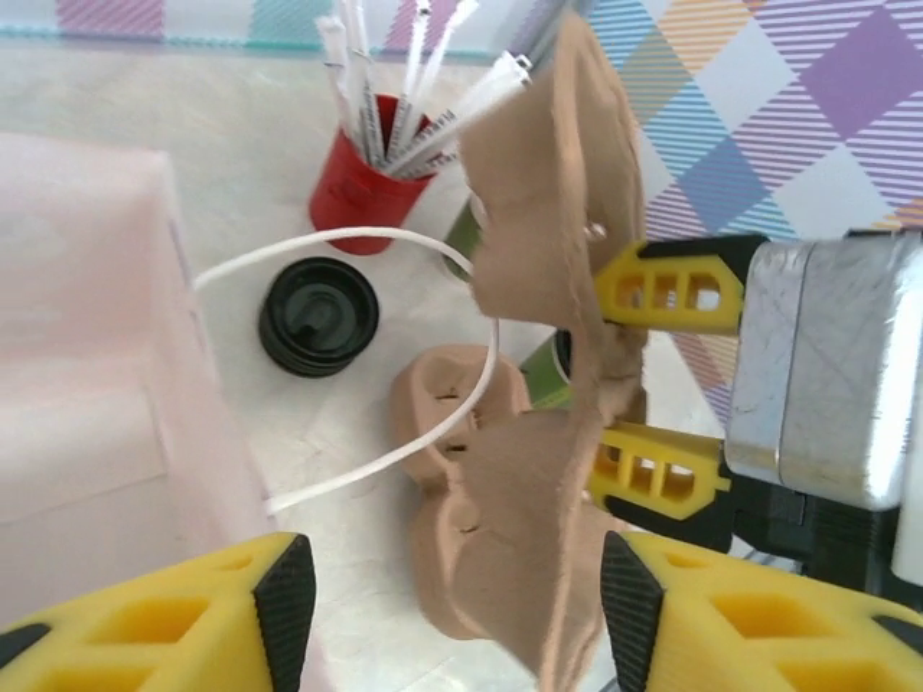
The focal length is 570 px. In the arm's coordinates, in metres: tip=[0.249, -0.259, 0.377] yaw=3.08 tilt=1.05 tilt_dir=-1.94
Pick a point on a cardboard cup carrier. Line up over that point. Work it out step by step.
Cardboard cup carrier: at (548, 189)
Spot straight below the gripper: (201, 641)
Gap right in the image ~ 0.028 m
Gap up in the image ~ 0.096 m
Image right, in the arm's axes = (cos(yaw), sin(yaw)) = (cos(3.08), sin(3.08)) = (-0.998, 0.062)
Image up, in the arm's axes = (-sin(yaw), cos(yaw)) = (-0.062, -0.998)
Move = gap right * image right + gap up * image up = 0.028 * (-0.998, 0.062) + 0.096 * (-0.062, -0.998) = (-0.034, -0.094) m
New position = tip + move = (0.249, -0.259) + (-0.034, -0.094) = (0.215, -0.353) m
Distance to move = sqrt((-0.034)**2 + (-0.094)**2) = 0.100 m
Lined up before the move (within 0.02 m)? 0.100 >= 0.02, so no
